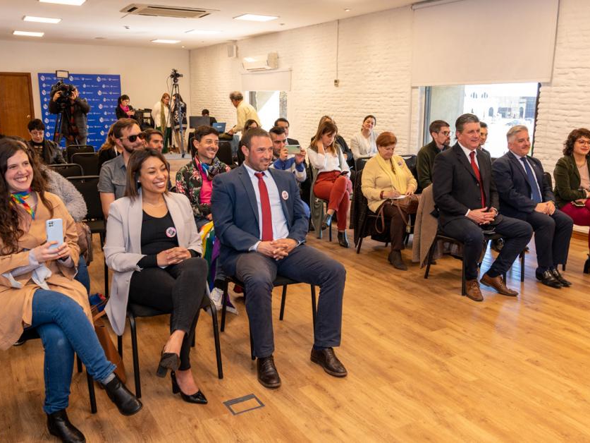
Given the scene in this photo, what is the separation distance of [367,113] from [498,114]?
2.41m

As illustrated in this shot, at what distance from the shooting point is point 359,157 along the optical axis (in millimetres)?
6728

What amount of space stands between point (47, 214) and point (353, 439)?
183 centimetres

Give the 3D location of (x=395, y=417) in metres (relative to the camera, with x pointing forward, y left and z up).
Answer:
(2.69, -0.49, -0.96)

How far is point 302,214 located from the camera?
3.52 metres

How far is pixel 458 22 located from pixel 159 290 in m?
6.40

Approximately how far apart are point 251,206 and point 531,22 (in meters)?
5.03

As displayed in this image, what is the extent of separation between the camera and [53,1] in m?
8.20

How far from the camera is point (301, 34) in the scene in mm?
11070

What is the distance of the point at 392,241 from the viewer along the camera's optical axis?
520 cm

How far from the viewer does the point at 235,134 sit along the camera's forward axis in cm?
1083

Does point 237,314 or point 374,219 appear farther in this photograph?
point 374,219

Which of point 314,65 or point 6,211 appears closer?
point 6,211

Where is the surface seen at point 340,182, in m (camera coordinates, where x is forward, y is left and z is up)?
(5.79, -0.48, 0.41)

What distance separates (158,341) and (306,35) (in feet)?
28.3

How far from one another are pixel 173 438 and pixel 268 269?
1.04 m

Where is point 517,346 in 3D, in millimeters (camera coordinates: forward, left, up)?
(3500, -1406, -792)

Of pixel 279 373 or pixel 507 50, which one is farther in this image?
pixel 507 50

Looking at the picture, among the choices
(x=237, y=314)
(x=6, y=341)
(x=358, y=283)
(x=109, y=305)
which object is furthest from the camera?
(x=358, y=283)

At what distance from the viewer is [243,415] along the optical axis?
8.83ft

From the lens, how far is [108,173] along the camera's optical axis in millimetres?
3932

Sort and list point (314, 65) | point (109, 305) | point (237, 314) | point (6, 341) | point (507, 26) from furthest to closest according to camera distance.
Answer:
point (314, 65) > point (507, 26) > point (237, 314) > point (109, 305) > point (6, 341)

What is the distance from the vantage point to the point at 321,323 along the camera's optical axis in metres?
3.14
